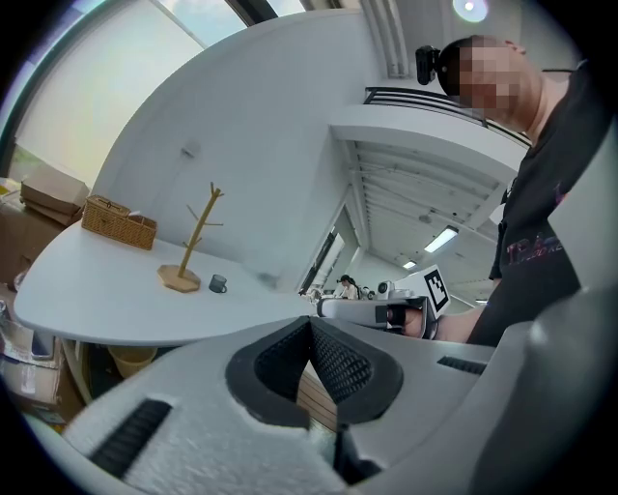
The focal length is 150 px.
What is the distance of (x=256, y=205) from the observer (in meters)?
1.111

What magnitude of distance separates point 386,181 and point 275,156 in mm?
1877

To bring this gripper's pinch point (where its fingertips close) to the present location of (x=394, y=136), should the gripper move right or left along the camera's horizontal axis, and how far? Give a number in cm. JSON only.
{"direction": "right", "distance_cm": 80.3}

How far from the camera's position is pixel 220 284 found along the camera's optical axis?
48.8 cm

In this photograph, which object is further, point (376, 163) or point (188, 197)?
point (376, 163)

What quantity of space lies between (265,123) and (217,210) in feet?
2.339

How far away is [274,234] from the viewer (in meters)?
1.407

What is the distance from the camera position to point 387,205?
265.2 centimetres

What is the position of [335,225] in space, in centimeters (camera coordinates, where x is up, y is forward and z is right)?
(42.7, 310.8, 57.5)

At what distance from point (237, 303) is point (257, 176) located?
90.8 cm

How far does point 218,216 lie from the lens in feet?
2.937

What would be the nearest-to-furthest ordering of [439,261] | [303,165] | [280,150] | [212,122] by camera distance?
1. [212,122]
2. [280,150]
3. [303,165]
4. [439,261]

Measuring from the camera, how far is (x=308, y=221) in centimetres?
181.0

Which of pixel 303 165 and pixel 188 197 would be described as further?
pixel 303 165

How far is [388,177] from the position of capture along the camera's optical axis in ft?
6.516

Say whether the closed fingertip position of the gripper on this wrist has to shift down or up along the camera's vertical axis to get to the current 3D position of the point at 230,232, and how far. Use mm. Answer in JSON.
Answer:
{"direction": "up", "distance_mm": 150}

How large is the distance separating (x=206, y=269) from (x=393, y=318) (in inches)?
29.02

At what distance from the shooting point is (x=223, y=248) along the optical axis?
1.012 m

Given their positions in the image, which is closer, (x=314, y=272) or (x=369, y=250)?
(x=314, y=272)

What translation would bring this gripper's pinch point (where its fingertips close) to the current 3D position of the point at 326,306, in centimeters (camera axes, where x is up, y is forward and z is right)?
(-1.3, 4.0, 1.1)

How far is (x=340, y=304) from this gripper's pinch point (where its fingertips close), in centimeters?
4.7

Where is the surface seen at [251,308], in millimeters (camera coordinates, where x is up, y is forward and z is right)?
(-249, 522, -225)

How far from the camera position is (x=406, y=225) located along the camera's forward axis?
2.879 m

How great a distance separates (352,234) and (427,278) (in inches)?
161.88

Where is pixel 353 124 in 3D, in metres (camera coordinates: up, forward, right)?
(1.253, 1.216, 0.463)

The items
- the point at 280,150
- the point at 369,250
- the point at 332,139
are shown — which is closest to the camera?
the point at 280,150

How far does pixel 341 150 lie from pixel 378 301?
2088mm
